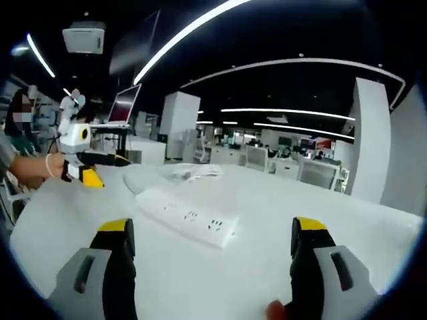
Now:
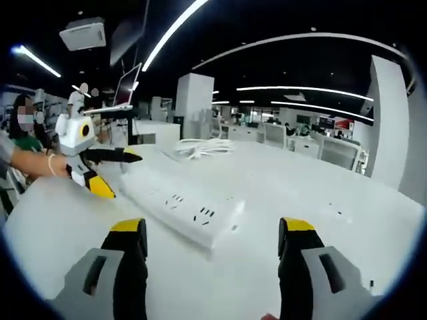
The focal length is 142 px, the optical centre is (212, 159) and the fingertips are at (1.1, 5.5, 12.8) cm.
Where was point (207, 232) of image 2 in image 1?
[207, 239]
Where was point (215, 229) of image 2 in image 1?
[214, 238]
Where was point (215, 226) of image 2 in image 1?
[214, 236]
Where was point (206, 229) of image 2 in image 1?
[205, 237]
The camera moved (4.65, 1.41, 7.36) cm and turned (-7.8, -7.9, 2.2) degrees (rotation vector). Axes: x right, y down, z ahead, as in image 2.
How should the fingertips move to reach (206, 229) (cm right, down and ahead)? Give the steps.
Match in image 1: (205, 237)
Lens distortion: too large to triangulate
Estimated depth ≈ 13.6 cm
Right of the camera ≈ -0.6 cm
Down from the camera ≈ 7.3 cm
From the fingertips = (right, down, depth) − fingertips = (-0.6, 7.3, 13.6) − (1.1, 5.5, 12.8) = (-1.7, 1.8, 0.8) cm
Between the fingers? no
